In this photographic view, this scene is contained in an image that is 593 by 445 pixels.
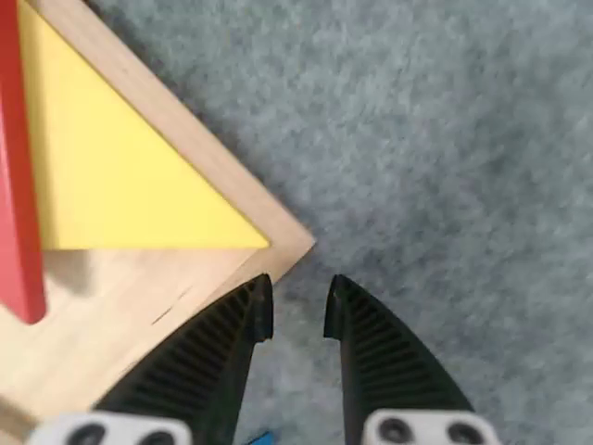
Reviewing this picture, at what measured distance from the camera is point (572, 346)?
181mm

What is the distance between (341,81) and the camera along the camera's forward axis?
0.454ft

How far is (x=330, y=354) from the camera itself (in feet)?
0.53

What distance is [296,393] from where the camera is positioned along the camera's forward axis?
0.533 ft

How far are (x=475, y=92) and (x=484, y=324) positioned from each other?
0.299 ft

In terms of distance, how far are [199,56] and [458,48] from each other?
86 millimetres

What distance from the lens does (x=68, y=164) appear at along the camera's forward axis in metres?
0.12

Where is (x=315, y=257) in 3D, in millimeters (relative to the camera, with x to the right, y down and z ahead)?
(8, 14, 151)

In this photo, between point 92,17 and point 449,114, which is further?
point 449,114

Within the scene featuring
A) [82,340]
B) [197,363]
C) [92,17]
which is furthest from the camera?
[82,340]

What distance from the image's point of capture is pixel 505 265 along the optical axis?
16.6cm

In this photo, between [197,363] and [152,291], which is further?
[152,291]

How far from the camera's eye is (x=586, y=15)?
0.488ft

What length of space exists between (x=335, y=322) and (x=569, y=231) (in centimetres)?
11.3

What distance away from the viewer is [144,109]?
12.7cm

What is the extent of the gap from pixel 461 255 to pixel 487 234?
1.3 centimetres

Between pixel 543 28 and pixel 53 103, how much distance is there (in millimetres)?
162

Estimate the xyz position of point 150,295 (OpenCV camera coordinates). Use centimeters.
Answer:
(-4.8, 2.6, 14.2)

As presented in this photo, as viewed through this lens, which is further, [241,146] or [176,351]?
[241,146]

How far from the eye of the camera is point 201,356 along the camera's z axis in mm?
92

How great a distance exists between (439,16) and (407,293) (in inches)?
3.85

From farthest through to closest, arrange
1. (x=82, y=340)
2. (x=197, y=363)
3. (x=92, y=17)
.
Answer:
(x=82, y=340)
(x=92, y=17)
(x=197, y=363)

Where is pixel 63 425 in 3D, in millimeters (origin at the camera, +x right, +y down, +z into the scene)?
(-38, 34, 70)
